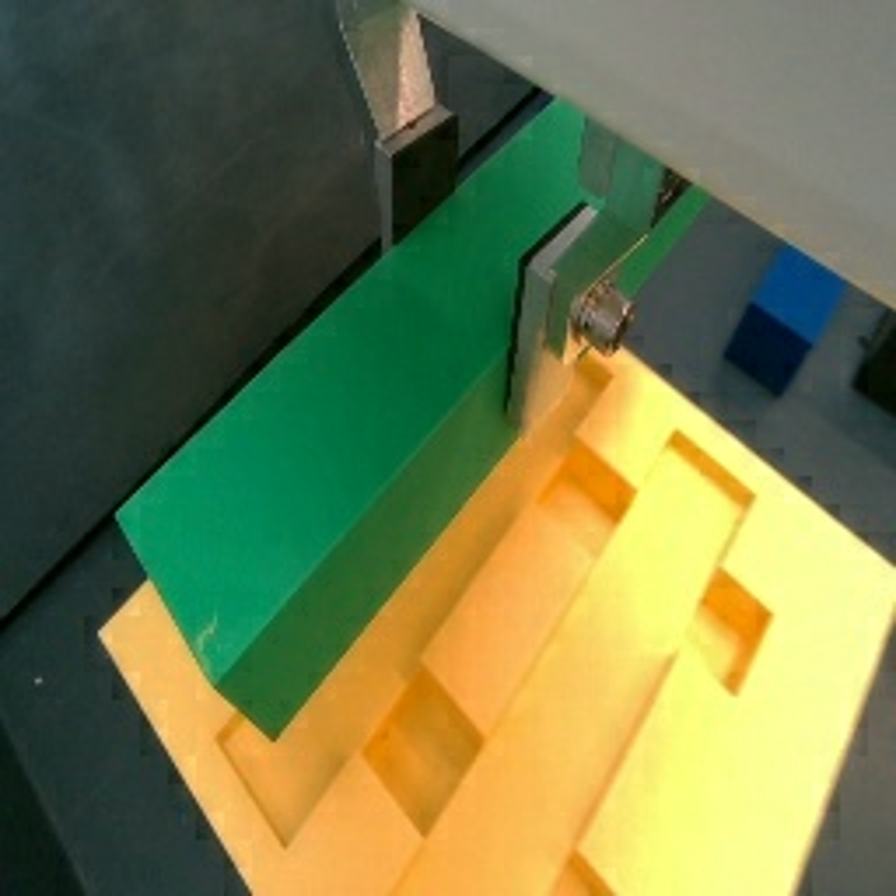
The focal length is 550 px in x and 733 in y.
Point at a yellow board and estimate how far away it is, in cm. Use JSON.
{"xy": [635, 659], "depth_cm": 21.6}
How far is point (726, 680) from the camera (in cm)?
22.2
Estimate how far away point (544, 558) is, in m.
0.224
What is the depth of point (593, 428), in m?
0.249
